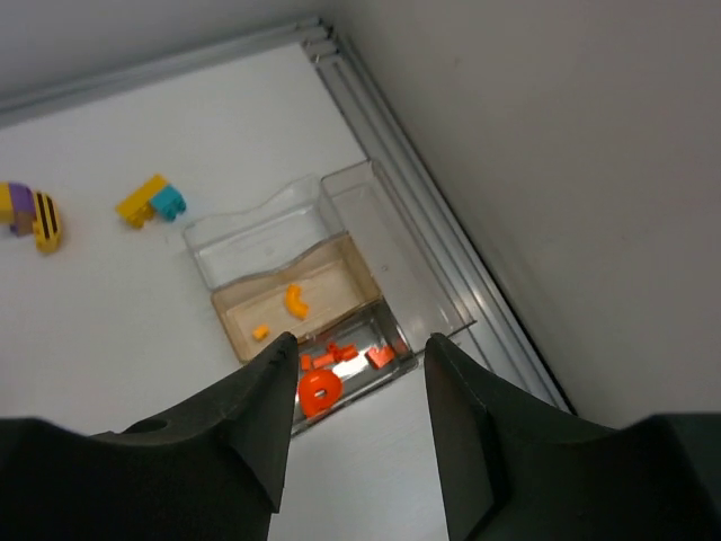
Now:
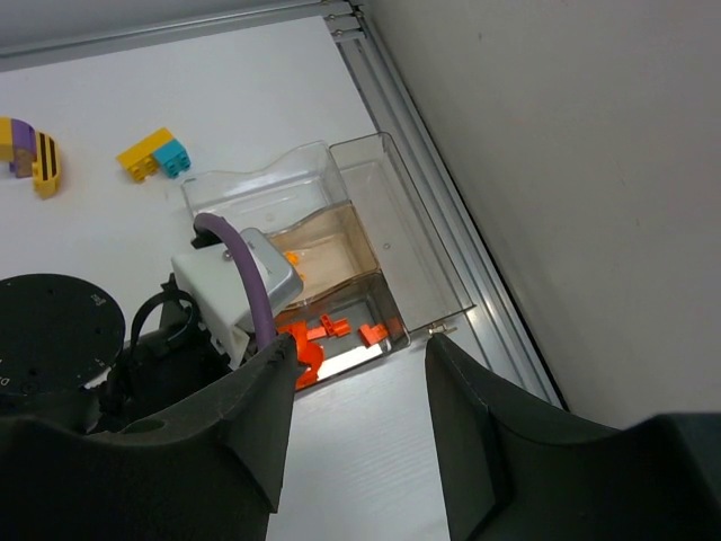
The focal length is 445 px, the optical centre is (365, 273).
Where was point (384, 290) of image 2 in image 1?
[386, 311]
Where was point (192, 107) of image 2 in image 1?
[181, 149]
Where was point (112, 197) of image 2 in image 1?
[113, 247]
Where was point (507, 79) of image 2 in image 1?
[487, 100]
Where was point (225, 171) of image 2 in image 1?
[221, 210]
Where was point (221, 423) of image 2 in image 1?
on the gripper
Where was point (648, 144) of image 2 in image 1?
[627, 163]
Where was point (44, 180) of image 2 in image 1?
[46, 239]
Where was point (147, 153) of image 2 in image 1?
[144, 202]
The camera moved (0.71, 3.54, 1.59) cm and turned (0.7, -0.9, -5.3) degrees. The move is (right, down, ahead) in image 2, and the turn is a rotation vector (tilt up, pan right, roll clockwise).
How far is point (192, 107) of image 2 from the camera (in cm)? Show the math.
Same point in image 1: (181, 149)
Lens distortion: small
Without the rotation = (181, 149) rotated by (-0.7, 0.9, 5.3) degrees = (202, 140)
Parallax in y = 140 − 107 = 33 px
Pixels from centre = 140 − 273 = -133 px
Depth = (focal length × move down − pixels from centre × move ahead) ÷ parallax = (445 × 3.54 − (-133) × 1.59) ÷ 33 = (1575.3 − (-211.47)) ÷ 33 = 1786.77 ÷ 33 = 54.1 cm
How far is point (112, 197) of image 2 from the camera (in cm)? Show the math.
Same point in image 1: (113, 247)
Lens distortion: small
Without the rotation = (113, 247) rotated by (-0.7, 0.9, 5.3) degrees = (126, 230)
Parallax in y = 230 − 197 = 33 px
Pixels from centre = 230 − 273 = -43 px
Depth = (focal length × move down − pixels from centre × move ahead) ÷ parallax = (445 × 3.54 − (-43) × 1.59) ÷ 33 = (1575.3 − (-68.37)) ÷ 33 = 1643.67 ÷ 33 = 49.8 cm
